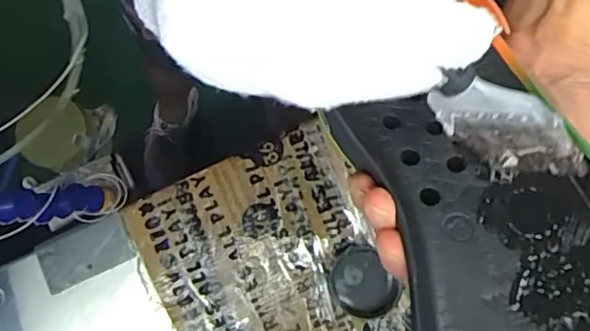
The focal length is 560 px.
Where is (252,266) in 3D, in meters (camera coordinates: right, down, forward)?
(-0.041, 0.091, 0.532)

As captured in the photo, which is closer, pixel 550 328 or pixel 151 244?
pixel 550 328

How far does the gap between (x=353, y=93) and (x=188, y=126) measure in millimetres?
1103

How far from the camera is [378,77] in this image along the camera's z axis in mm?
197

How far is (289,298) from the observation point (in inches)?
20.95

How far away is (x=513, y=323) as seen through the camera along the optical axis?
21.9 cm

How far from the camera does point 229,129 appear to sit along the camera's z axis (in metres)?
1.317

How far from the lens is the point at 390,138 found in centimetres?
24.6

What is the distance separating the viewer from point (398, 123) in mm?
250

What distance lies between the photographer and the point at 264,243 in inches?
21.04

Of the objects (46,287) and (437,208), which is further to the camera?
(46,287)

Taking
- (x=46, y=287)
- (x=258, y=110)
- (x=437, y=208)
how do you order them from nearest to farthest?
(x=437, y=208), (x=46, y=287), (x=258, y=110)

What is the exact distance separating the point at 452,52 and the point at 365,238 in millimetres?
352

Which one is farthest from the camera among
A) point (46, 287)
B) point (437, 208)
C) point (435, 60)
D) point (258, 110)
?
point (258, 110)

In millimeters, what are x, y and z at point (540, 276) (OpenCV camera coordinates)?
(89, 40, 224)

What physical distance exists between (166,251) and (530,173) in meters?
0.373

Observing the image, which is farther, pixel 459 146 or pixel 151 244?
pixel 151 244

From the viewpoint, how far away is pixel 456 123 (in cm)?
23.5

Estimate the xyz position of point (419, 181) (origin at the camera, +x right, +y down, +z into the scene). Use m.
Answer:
(0.049, 0.006, 0.238)

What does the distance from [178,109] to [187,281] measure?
74.1 centimetres

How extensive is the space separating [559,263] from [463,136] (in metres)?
0.057

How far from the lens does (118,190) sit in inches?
21.00

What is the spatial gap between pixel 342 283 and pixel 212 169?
0.515ft
